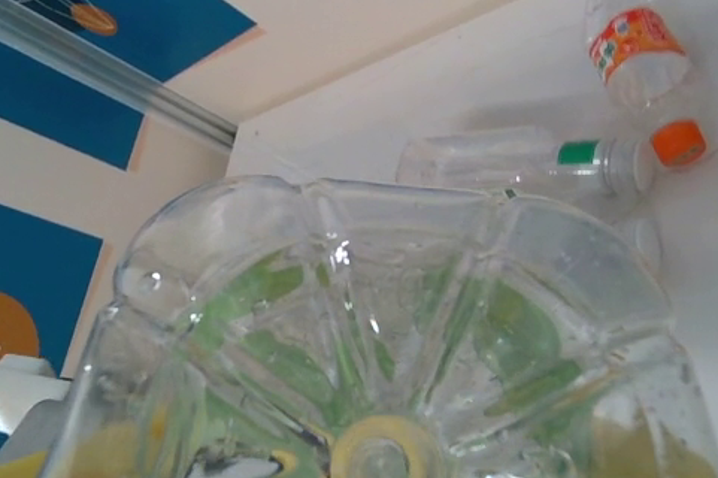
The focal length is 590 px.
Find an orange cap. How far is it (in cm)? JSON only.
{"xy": [676, 142], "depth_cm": 38.7}
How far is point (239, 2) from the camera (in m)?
0.68
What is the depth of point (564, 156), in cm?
43.2
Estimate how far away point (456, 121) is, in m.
0.60
